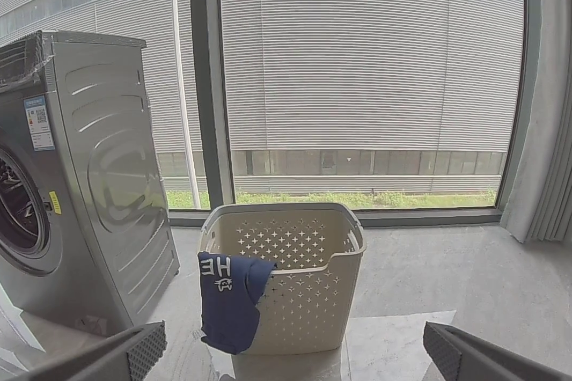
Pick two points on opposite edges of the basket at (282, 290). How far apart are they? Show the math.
Real size ≈ 41.7 cm
Endpoints: (280, 204), (284, 354)
Apparent size = √((284 − 280)² + (354 − 204)²) = 150 px
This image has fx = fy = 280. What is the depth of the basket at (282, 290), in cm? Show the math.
Distance from the camera = focal length × real size ÷ apparent size = 280 × 41.7 ÷ 150 = 77.8 cm
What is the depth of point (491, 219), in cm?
129.4
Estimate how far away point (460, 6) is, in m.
0.966
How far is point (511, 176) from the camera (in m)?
1.226
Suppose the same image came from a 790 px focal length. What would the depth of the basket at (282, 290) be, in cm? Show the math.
Distance from the camera = focal length × real size ÷ apparent size = 790 × 41.7 ÷ 150 = 219.6 cm
